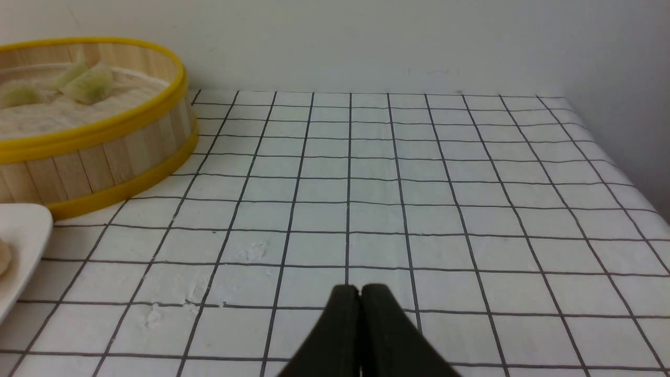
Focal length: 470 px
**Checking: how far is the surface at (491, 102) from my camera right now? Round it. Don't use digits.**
fifty-two centimetres

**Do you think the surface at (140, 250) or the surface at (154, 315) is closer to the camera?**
the surface at (154, 315)

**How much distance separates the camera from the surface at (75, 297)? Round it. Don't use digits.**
thirty-three centimetres

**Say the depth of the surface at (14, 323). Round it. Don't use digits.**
thirty-one centimetres

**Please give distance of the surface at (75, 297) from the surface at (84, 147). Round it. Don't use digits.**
twelve centimetres

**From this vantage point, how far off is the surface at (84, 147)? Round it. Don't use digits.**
thirty-seven centimetres

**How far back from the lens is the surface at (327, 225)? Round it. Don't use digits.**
thirty-seven centimetres

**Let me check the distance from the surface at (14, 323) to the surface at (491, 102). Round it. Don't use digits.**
forty-seven centimetres

